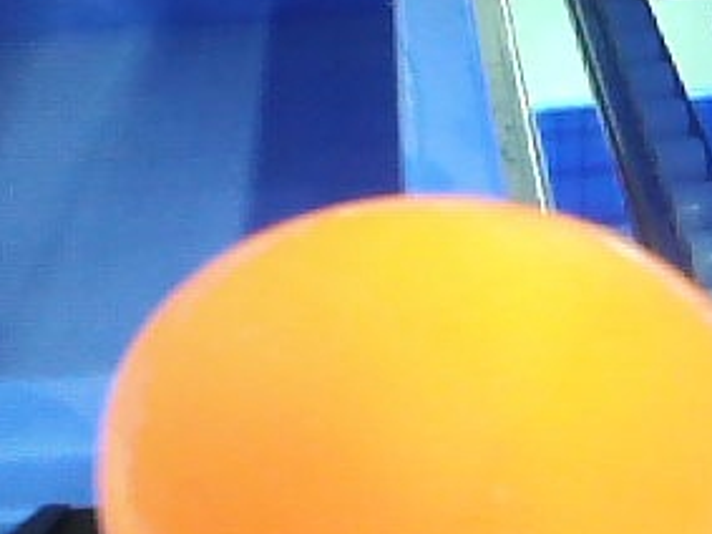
When the point at column 509, row 369 and the point at column 44, row 313 are compared by camera distance, the farther is the point at column 44, row 313.
The point at column 577, row 235 has a depth from the camera of 95 mm.
distance from the point at column 142, row 288 to the point at column 685, row 132 is roughly 248 mm
The camera is separated from the point at column 142, row 288 by 480 mm.
Relative to the camera, the point at column 315, row 520 sits at a depth of 76 mm.
In this image, the depth of the point at column 685, row 132 is roughly 547 mm.
The range from the camera to the point at column 129, row 459 is 81 mm.
